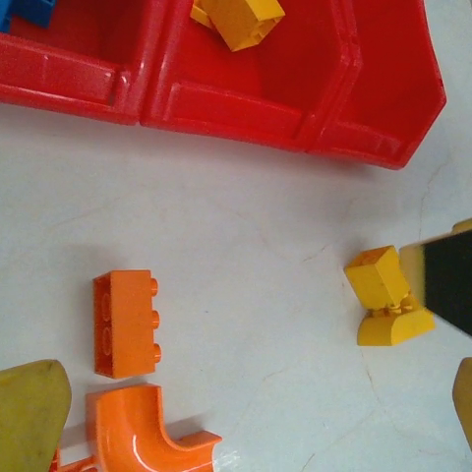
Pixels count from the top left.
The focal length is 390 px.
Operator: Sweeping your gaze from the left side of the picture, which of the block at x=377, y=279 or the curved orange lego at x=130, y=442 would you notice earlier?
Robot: the curved orange lego
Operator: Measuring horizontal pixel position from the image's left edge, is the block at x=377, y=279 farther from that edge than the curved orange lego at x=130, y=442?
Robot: yes
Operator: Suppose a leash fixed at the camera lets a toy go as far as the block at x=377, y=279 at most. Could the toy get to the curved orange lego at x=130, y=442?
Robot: yes
